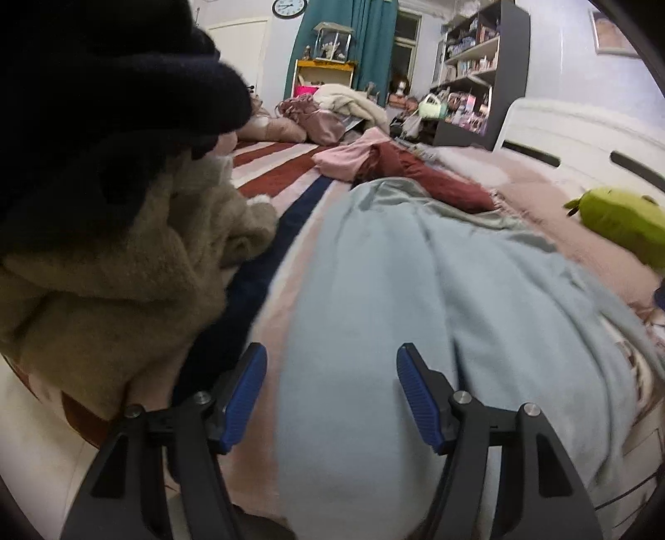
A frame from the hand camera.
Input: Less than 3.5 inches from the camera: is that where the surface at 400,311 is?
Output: no
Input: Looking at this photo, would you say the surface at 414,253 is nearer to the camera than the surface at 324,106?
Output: yes
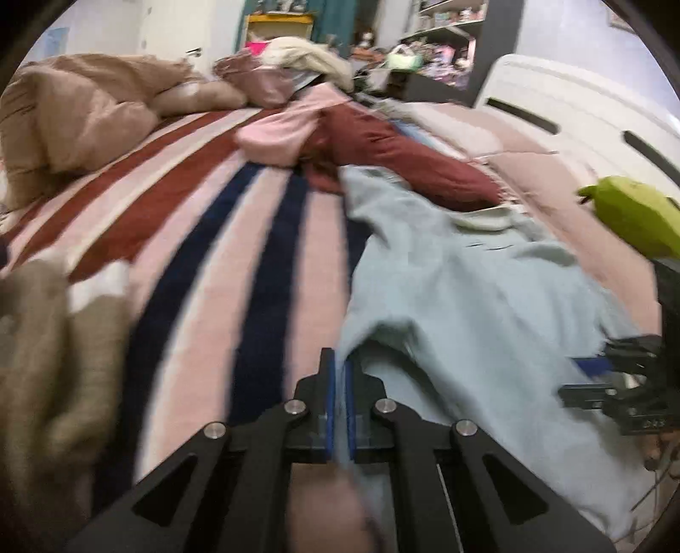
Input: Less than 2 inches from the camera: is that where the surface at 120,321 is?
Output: no
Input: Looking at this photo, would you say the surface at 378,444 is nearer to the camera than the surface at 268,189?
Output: yes
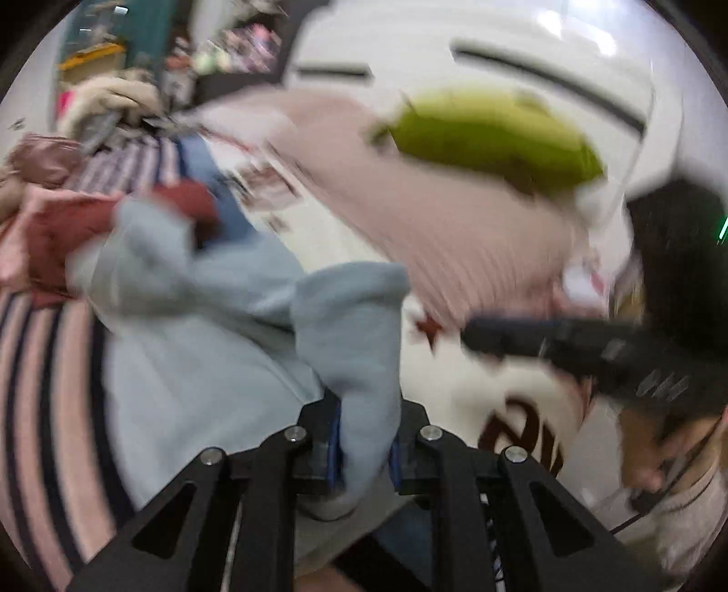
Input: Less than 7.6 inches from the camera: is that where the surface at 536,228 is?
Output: no
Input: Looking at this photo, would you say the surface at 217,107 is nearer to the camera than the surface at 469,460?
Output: no
